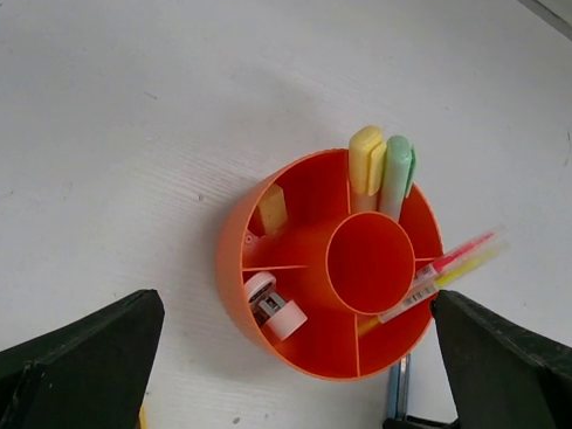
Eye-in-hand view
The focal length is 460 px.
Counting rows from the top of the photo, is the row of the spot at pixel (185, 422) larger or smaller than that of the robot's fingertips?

Larger

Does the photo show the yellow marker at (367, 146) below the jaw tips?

No

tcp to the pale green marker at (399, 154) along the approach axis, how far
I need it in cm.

13.5 cm

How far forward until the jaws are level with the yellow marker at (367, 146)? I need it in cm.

13.6 cm

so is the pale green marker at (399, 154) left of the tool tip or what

No

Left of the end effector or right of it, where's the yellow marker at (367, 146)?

Right

